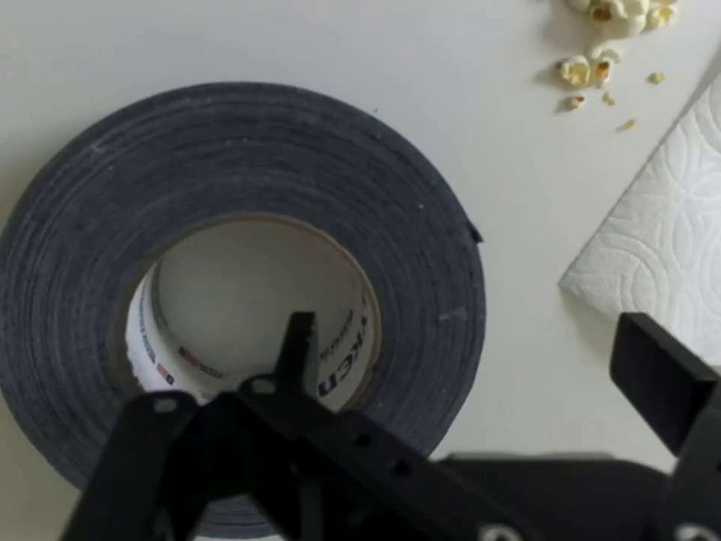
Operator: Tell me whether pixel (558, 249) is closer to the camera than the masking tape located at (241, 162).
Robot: No.
